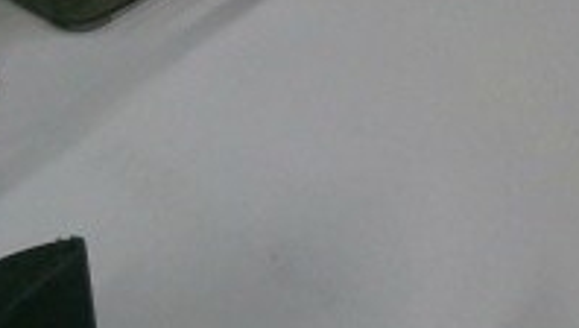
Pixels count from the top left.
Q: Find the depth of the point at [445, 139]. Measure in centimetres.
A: 18.7 centimetres.
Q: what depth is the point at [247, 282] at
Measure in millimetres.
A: 150 millimetres.
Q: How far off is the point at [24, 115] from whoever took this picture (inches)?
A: 7.3 inches.
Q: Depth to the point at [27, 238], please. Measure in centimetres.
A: 15.7 centimetres.
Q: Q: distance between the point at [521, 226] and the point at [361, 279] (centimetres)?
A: 4.8 centimetres.
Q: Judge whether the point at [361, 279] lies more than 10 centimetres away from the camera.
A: Yes.
